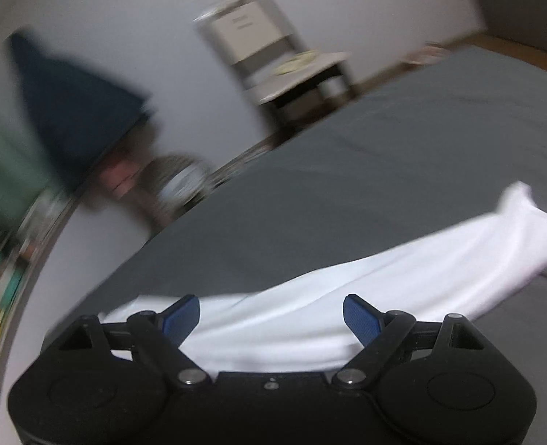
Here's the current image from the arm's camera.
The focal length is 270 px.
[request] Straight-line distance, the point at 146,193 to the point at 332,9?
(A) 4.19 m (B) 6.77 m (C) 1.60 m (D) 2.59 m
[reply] (C) 1.60 m
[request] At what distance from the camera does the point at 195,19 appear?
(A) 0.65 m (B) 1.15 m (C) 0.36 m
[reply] (B) 1.15 m
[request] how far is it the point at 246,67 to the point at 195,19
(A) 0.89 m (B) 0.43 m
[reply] (B) 0.43 m
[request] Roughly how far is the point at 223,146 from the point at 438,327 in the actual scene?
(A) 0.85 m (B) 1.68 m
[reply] (B) 1.68 m
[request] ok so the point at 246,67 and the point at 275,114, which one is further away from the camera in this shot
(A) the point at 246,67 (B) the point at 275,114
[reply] (A) the point at 246,67
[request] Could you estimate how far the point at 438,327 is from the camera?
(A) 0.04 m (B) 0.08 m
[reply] (B) 0.08 m
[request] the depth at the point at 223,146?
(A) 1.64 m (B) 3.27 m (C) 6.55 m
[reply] (A) 1.64 m
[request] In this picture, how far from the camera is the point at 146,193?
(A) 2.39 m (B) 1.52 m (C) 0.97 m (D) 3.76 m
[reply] (B) 1.52 m
